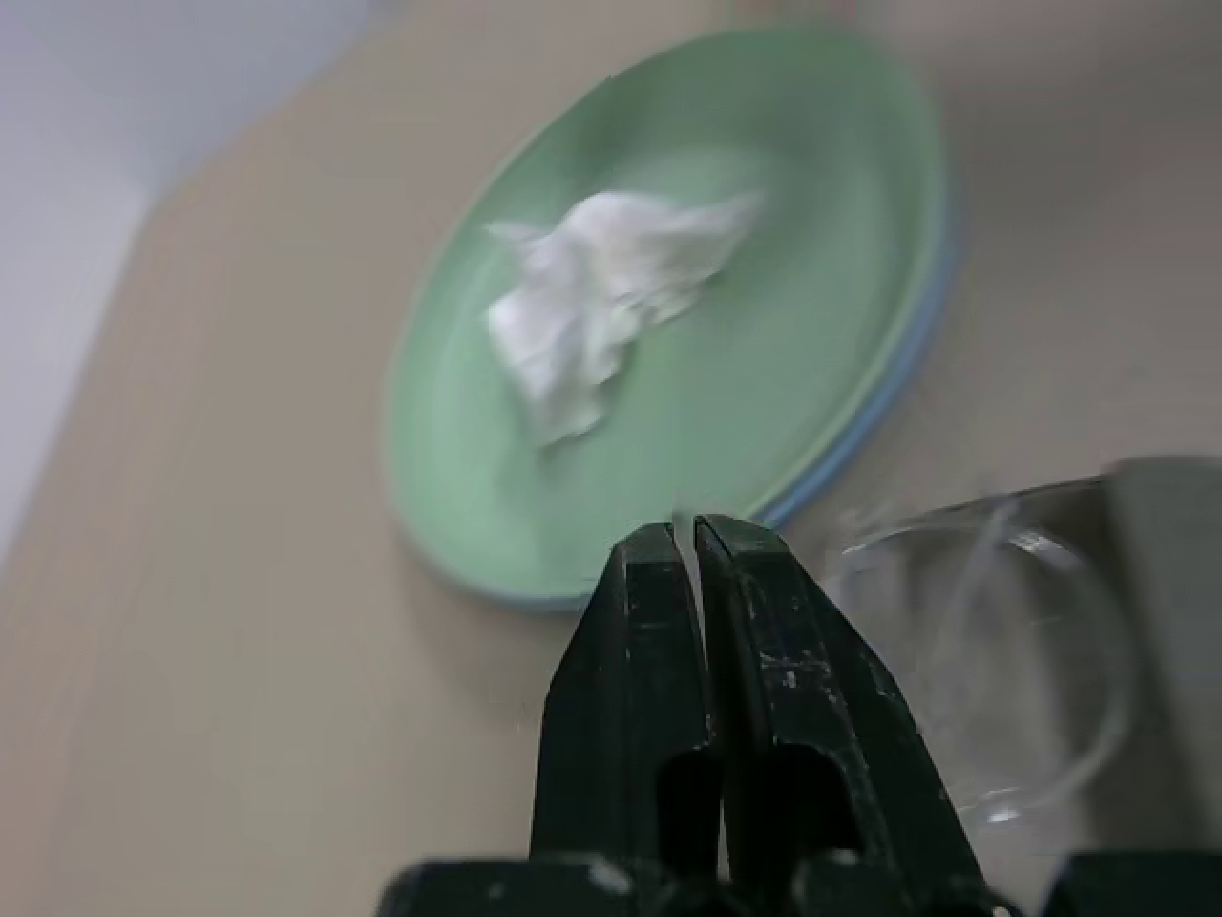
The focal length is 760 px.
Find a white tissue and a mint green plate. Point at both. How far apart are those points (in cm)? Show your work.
White tissue: at (625, 262), depth ≈ 24.6 cm
Mint green plate: at (749, 396), depth ≈ 20.2 cm
Gap across the image ≈ 5.8 cm
Depth gap = 24.6 - 20.2 = 4.4 cm
Total distance = √(gap across the image² + depth gap²) = √(5.8² + 4.4²) = 7.3 cm
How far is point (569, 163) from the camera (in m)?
0.293
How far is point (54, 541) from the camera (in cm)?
47.5
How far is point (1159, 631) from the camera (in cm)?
12.0
